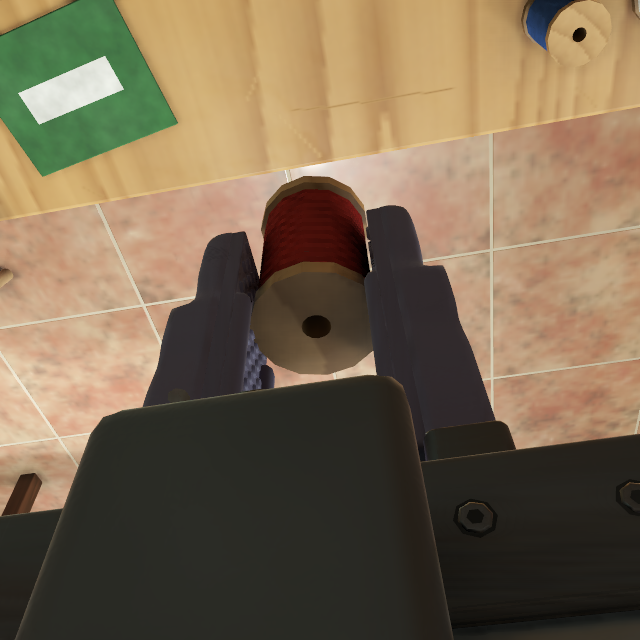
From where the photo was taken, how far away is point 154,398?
0.11m

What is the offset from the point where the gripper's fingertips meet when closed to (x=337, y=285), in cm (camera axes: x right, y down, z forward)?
(0.5, 0.7, -2.7)

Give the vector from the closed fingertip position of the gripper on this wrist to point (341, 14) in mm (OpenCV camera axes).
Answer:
(13, -156, 175)

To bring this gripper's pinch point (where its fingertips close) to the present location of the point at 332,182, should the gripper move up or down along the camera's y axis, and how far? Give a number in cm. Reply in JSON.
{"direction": "up", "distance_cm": 2.3}

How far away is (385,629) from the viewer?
0.04 m

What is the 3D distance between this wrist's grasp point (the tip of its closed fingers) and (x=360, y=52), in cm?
23.5

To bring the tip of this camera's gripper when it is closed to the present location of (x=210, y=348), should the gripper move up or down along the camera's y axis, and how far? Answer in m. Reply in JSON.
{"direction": "down", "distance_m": 0.020}

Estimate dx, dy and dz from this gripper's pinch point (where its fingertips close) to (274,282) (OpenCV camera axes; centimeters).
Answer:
(-0.9, 0.6, -2.8)

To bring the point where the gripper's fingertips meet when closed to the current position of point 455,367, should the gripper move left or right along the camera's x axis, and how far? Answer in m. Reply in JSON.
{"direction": "right", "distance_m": 0.024}

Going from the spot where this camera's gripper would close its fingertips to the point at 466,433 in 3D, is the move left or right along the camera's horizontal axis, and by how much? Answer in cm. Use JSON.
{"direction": "right", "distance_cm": 2.3}

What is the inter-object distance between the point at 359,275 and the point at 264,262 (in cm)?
2.7

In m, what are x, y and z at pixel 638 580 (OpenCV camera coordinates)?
(0.031, 0.026, 0.058)

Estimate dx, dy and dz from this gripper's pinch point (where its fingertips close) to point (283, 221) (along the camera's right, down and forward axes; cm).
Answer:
(-0.8, -1.1, -0.4)

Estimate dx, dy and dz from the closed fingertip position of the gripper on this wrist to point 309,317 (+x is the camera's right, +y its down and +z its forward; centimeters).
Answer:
(-0.1, 1.4, -1.3)

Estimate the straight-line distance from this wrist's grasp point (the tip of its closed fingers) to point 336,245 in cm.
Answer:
1.9

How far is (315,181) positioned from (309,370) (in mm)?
53

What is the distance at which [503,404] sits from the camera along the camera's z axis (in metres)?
1.62

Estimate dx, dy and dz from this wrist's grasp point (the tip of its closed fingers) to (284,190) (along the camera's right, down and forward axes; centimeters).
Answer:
(-0.8, -2.1, 0.6)

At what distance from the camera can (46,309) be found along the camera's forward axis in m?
1.40

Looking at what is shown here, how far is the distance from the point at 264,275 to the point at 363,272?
24mm
